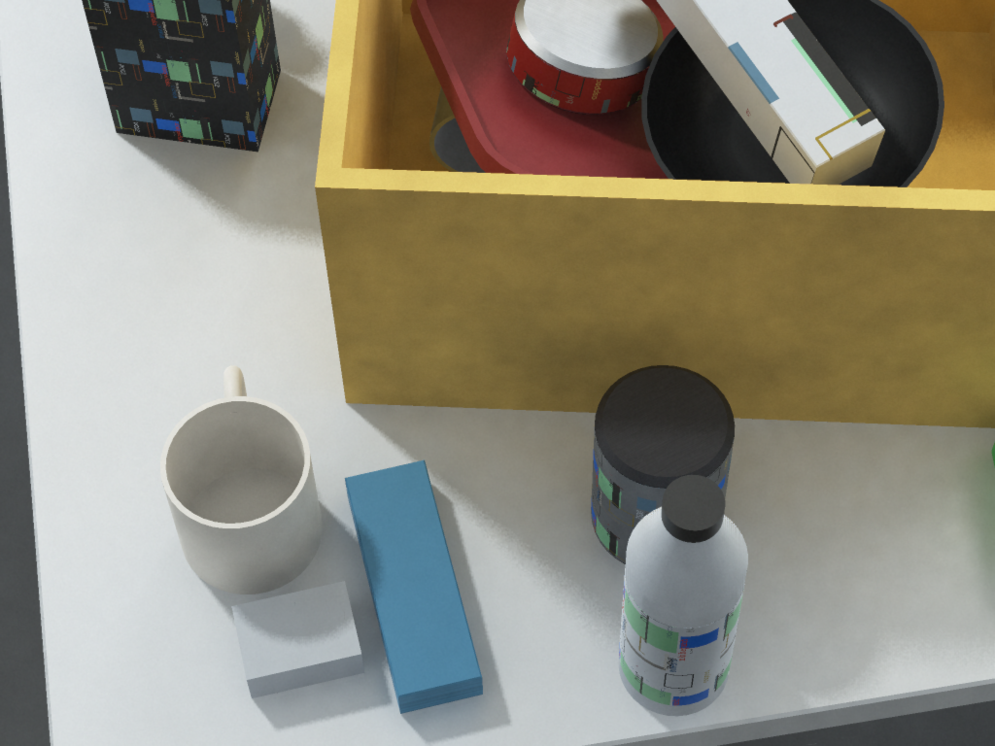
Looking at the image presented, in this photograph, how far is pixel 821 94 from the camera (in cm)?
124.8

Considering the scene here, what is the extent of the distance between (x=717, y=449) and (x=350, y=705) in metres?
0.25

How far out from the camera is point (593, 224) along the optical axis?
1.20 meters

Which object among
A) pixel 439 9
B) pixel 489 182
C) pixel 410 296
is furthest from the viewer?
pixel 439 9

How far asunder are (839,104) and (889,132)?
0.219 feet

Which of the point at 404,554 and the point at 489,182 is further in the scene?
the point at 404,554

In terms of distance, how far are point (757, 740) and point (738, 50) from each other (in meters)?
1.11

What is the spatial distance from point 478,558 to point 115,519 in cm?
20.8

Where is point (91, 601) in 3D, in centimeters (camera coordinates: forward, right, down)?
(131.4, -22.6, 12.8)

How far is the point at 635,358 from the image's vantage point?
131.5 centimetres

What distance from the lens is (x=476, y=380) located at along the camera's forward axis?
1.34 m

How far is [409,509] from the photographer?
1313 millimetres

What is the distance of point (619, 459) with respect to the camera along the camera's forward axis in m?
1.23

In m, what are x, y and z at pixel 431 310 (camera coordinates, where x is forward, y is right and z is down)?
(1.282, -0.036, -0.034)

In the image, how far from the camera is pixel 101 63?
141.5 cm

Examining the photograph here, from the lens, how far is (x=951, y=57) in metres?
1.49
